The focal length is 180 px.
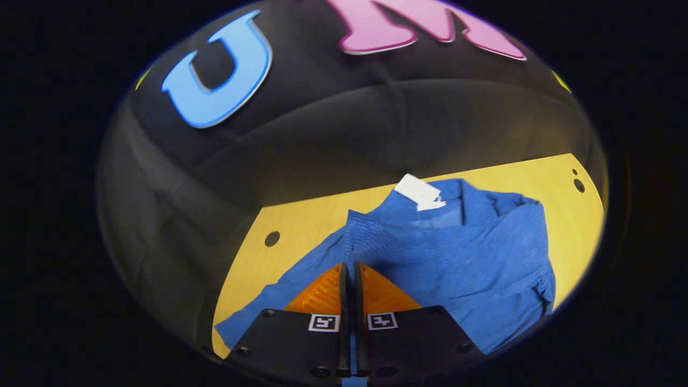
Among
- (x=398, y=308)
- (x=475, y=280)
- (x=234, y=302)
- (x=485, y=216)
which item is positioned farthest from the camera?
(x=234, y=302)

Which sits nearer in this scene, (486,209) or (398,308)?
(398,308)

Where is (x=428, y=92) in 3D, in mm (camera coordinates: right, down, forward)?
(130, -188, 199)

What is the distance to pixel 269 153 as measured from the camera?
35.1 cm

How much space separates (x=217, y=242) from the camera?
0.601 meters

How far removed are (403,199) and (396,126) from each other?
0.165 metres

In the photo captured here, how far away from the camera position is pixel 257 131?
0.987ft

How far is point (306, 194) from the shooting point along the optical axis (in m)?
0.472

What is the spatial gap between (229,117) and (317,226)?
350 millimetres

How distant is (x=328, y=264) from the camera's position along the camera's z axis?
292 mm

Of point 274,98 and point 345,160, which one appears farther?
point 345,160

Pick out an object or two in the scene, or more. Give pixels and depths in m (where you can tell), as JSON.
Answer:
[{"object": "garment", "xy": [457, 258], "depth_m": 0.202}, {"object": "white tag", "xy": [419, 192], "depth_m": 0.330}, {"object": "sleeve", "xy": [376, 236]}]

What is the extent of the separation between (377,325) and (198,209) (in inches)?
27.65

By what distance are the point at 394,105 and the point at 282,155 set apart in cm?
25.8

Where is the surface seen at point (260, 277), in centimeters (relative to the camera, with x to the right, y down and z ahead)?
(-20.7, 22.0, 34.3)

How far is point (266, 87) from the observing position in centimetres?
21.7

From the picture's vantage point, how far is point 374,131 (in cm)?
28.5

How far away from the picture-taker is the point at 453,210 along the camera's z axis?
270mm
